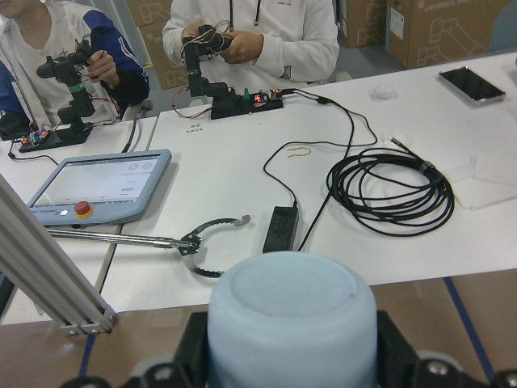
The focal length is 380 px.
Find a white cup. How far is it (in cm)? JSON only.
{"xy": [293, 315], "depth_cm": 11.4}
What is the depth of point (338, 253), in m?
0.635
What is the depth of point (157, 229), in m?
0.747
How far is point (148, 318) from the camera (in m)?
0.514
